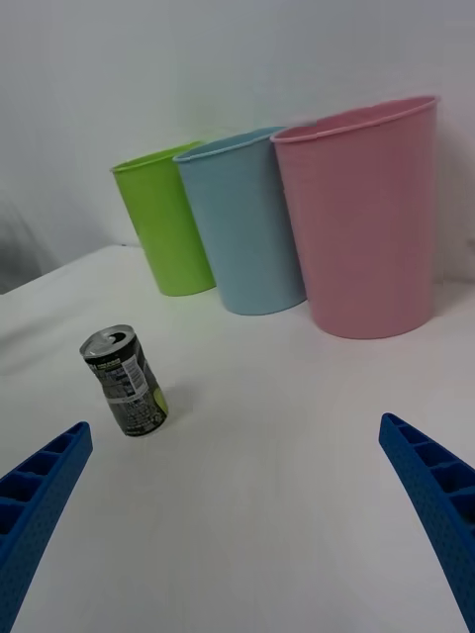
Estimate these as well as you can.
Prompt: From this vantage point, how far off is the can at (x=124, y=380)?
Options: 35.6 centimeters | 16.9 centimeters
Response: 35.6 centimeters

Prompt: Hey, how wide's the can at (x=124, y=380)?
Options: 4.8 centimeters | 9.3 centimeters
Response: 4.8 centimeters

